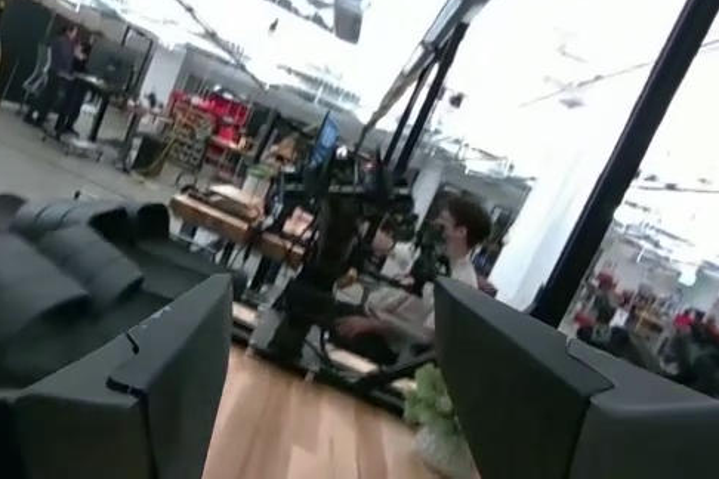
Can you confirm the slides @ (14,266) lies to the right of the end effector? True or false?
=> False
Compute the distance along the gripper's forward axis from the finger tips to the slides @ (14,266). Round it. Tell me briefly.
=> The slides @ (14,266) are 0.15 m ahead.
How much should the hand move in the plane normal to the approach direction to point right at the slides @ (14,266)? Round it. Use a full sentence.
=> It's 0.18 m to the left and 0.07 m down in the gripper's frame.
